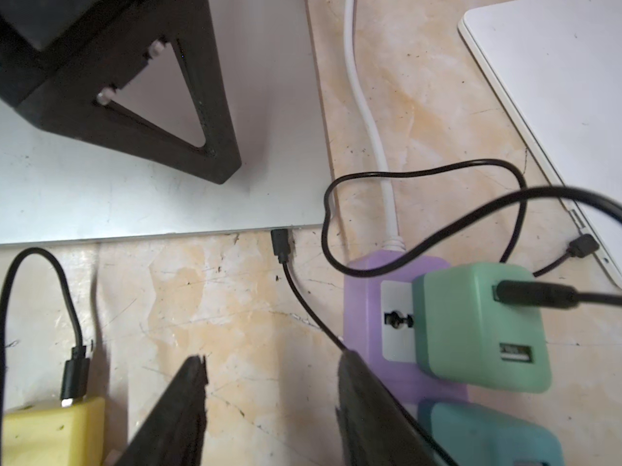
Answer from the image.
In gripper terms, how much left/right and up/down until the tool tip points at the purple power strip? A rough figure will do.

7 centimeters to the right; 5 centimeters down

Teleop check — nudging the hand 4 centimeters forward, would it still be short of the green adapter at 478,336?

Nope

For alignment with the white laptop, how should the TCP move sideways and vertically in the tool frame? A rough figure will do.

27 centimeters to the right; 6 centimeters up

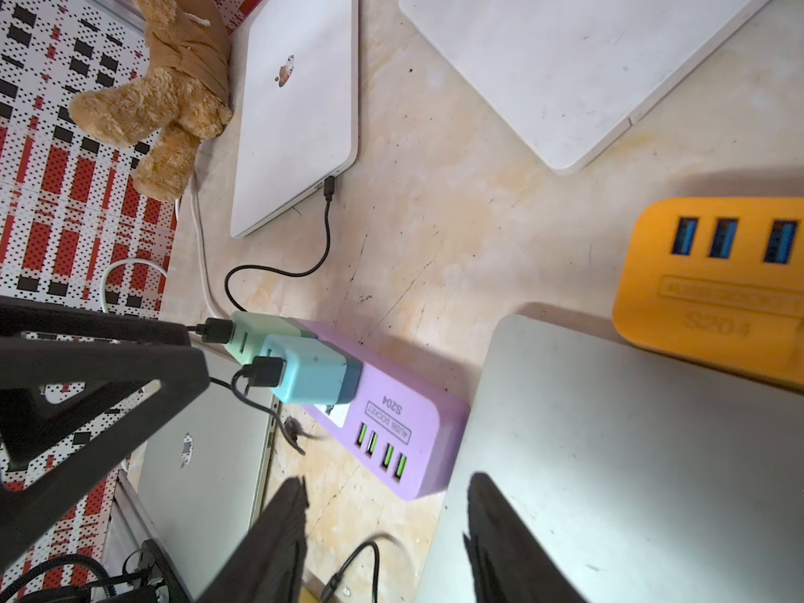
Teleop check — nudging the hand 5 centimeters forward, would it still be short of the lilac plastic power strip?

Yep

